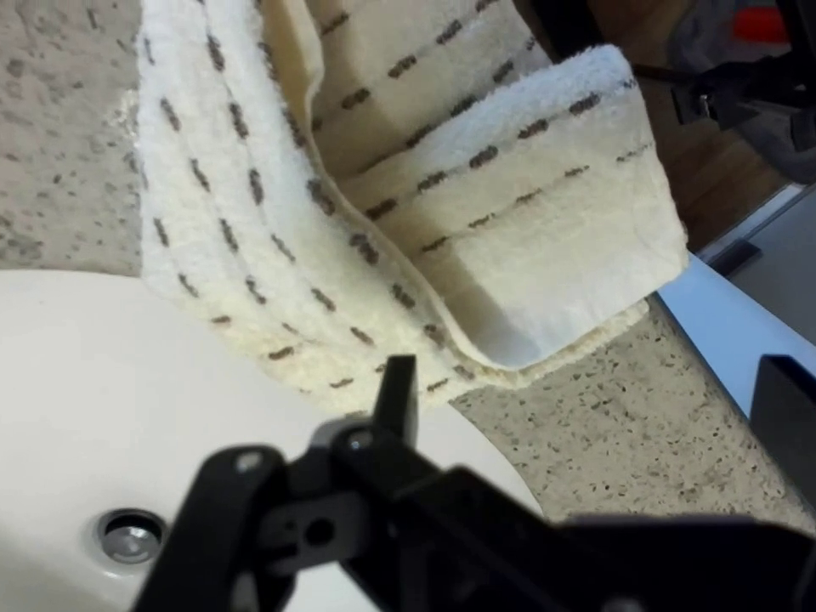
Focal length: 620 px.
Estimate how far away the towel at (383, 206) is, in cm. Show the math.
Real size: about 17.5 cm
Edges: (141, 206), (673, 206)
Apparent size = 673 - 141 = 532 px
Distance = focal length * real size / apparent size = 620 * 17.5 / 532 = 20.4 cm
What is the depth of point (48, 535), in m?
0.33
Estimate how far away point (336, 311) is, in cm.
18.8
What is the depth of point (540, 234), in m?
0.22
